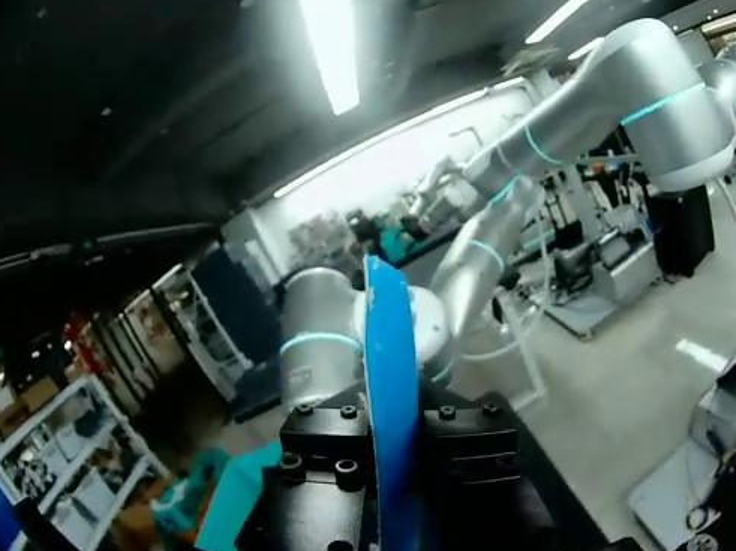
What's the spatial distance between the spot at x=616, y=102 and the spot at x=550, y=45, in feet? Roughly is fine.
17
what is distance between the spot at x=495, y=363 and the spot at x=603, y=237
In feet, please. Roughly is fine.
3
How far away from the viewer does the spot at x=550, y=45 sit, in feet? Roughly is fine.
11
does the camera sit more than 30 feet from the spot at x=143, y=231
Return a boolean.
false
